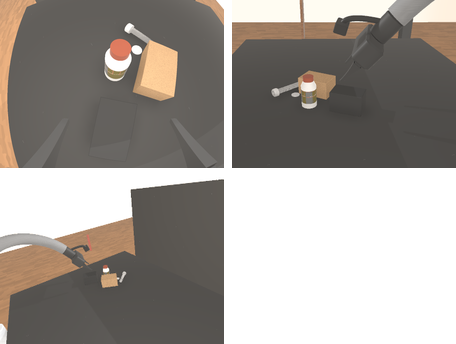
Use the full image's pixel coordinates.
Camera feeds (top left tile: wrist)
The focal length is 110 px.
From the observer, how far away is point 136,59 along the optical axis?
0.832 feet

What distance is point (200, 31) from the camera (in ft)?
1.03

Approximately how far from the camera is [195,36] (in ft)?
0.99

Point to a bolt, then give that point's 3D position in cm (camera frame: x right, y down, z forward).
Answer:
[131, 30], at (4.9, -13.2, 25.6)

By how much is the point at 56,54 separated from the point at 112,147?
229 mm

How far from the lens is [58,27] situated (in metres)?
0.27

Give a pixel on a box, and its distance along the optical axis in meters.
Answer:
(156, 72), 0.189 meters

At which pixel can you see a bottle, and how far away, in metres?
(117, 59), 0.160 metres

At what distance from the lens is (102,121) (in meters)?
0.16

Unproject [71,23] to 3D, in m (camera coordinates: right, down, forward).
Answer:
(-0.111, -0.167, 0.273)

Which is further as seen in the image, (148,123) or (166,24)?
(166,24)

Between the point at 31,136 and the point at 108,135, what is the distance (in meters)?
0.18

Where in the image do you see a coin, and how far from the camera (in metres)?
(136, 50), 0.258 metres

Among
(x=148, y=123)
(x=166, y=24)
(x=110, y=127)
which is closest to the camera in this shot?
(x=110, y=127)

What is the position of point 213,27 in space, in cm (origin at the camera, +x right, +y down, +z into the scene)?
(47.7, -26.8, 34.4)

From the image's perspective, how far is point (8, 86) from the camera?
8.36 inches

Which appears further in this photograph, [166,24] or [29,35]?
[166,24]

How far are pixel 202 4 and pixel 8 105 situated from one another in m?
0.96

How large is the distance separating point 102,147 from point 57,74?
0.17 m

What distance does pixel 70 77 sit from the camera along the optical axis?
0.23m

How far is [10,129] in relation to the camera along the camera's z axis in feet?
0.61
